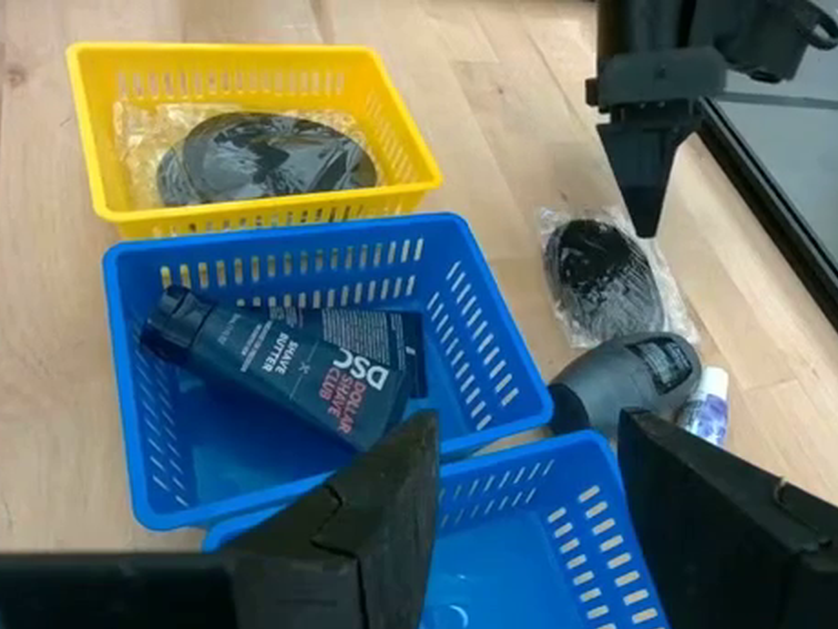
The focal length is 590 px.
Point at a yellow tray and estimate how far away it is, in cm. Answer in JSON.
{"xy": [405, 146], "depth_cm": 31.3}
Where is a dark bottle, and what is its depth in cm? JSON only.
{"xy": [279, 365], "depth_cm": 22.4}
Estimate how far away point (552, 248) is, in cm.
36.1
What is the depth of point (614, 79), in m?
0.268
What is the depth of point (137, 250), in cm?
22.3
